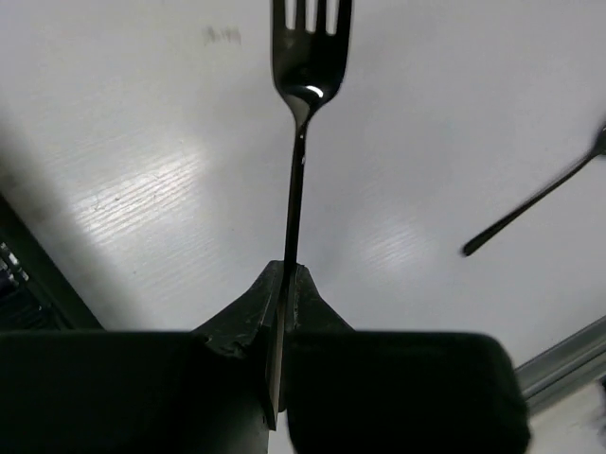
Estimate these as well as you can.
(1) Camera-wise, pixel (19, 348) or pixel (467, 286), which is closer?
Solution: Pixel (19, 348).
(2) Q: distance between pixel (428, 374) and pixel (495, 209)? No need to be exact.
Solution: 342 millimetres.
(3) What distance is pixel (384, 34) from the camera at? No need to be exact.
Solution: 280 millimetres.
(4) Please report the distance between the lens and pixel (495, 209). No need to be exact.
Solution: 332 millimetres.
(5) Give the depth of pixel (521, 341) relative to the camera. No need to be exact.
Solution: 370 millimetres.
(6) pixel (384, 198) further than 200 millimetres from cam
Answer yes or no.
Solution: Yes.
